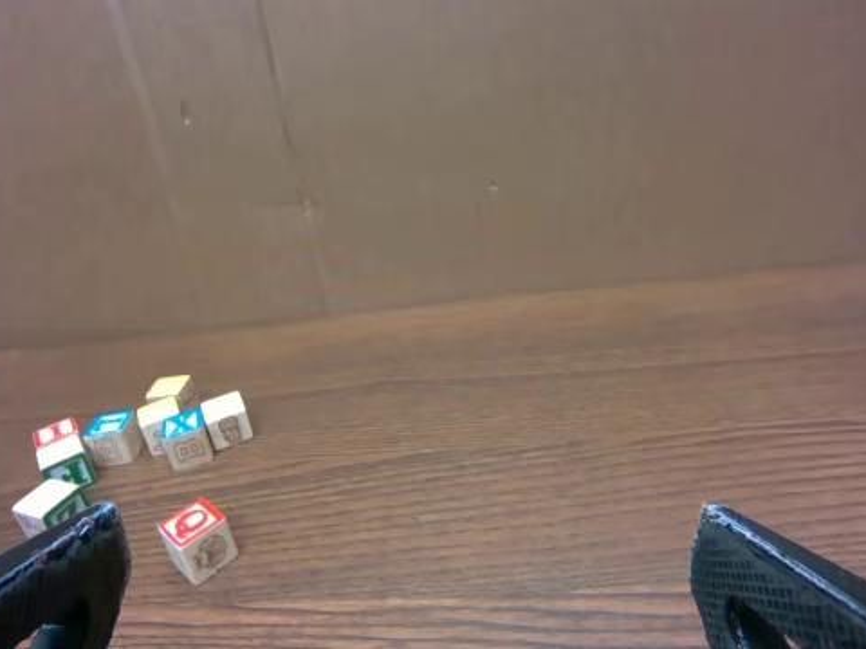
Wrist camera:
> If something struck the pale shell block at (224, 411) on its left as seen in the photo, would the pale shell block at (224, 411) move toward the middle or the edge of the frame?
the middle
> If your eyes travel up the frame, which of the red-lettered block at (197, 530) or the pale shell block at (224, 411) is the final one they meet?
the pale shell block
